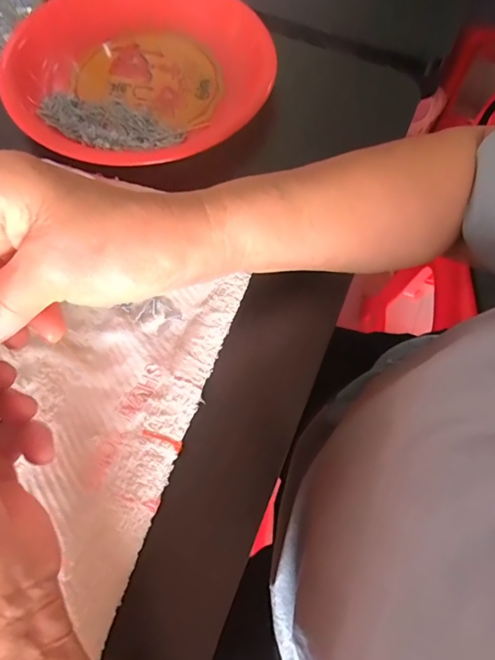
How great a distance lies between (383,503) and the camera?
0.25m

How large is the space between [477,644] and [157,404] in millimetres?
197

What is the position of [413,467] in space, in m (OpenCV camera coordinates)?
(0.090, 0.075, 0.236)

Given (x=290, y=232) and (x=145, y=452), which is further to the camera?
(x=145, y=452)

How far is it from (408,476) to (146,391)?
16.3 cm

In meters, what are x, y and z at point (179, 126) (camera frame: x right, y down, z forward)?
(-0.057, -0.174, 0.376)

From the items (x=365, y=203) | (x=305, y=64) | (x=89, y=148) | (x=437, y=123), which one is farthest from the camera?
(x=437, y=123)

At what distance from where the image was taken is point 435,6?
801 millimetres

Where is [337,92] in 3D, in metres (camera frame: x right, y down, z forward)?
(0.094, -0.249, 0.451)

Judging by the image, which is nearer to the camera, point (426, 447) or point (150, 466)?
point (426, 447)

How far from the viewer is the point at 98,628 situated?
0.782 ft

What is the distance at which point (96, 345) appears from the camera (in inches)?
11.80

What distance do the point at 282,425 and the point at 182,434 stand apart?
0.09m

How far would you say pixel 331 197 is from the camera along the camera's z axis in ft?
0.80

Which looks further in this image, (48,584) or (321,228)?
(321,228)

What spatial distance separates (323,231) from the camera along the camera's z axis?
0.810 ft

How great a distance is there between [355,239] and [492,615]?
19.2 centimetres

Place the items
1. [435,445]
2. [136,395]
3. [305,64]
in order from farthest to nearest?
[305,64], [136,395], [435,445]

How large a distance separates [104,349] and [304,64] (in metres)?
0.36

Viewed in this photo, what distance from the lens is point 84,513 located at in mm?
259

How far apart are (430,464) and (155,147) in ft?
0.99

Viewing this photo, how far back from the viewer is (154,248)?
0.635ft

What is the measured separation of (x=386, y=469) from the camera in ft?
0.85
